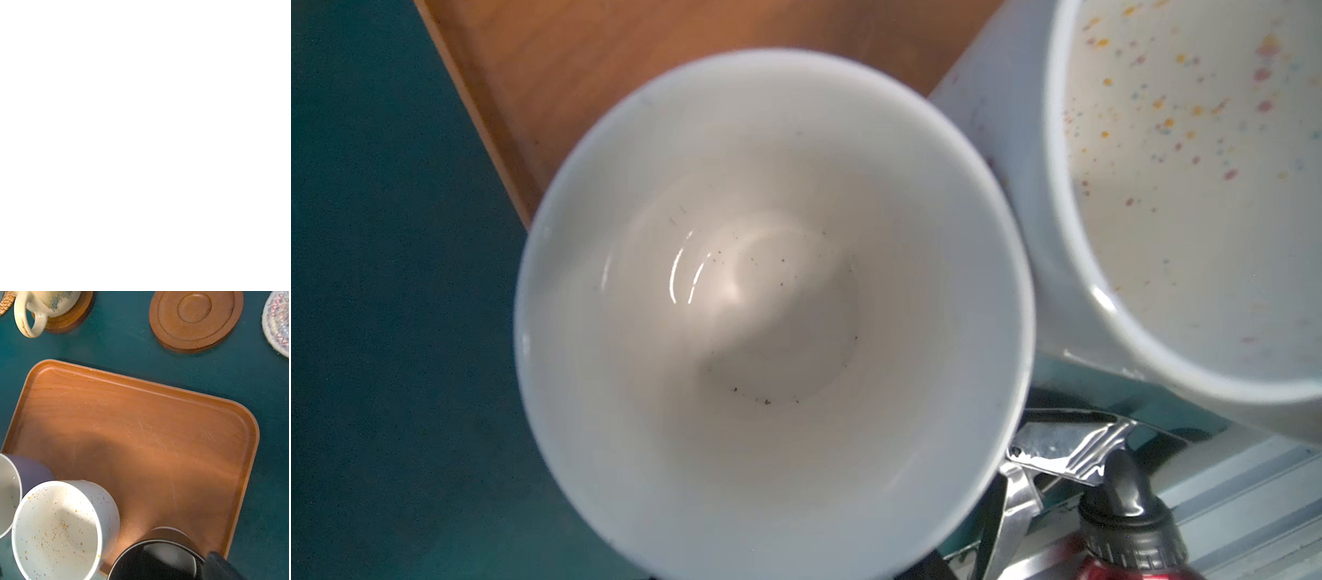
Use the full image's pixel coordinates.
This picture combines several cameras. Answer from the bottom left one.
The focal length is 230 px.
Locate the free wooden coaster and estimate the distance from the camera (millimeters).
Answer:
(196,306), 311 millimeters

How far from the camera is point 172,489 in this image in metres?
0.28

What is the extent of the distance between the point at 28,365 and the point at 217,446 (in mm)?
292

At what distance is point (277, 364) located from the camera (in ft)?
0.97

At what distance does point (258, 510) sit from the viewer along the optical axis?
0.27 m

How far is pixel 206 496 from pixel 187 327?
0.634 ft

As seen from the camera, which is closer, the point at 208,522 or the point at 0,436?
the point at 208,522

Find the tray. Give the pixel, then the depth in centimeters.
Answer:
[138,445], 29.3 centimeters

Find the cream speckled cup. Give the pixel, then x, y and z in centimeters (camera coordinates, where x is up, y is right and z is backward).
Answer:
(57, 537), at (-11.5, -10.5, -26.0)

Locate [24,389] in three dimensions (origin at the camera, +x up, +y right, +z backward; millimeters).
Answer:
(67, -181, -317)

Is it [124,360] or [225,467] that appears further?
[124,360]

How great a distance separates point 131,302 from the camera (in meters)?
0.33

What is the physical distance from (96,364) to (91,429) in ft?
0.30

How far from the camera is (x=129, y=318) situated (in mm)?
328

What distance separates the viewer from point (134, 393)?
30.6 cm

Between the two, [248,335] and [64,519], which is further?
[248,335]

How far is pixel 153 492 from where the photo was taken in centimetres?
28.2

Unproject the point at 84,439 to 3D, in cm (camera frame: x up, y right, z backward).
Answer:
(-0.4, -8.3, -30.2)

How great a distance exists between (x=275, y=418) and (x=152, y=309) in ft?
0.63

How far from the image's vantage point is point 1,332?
1.159ft
